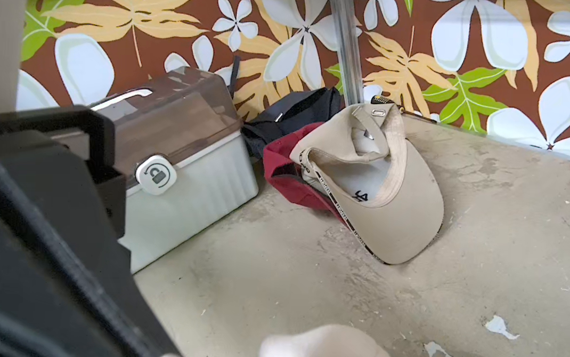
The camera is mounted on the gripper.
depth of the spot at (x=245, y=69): 794 mm
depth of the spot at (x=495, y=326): 359 mm
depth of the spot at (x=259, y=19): 777 mm
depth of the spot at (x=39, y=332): 73 mm
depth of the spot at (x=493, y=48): 618 mm
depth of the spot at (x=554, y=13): 521 mm
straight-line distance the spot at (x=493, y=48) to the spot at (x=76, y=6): 690 mm
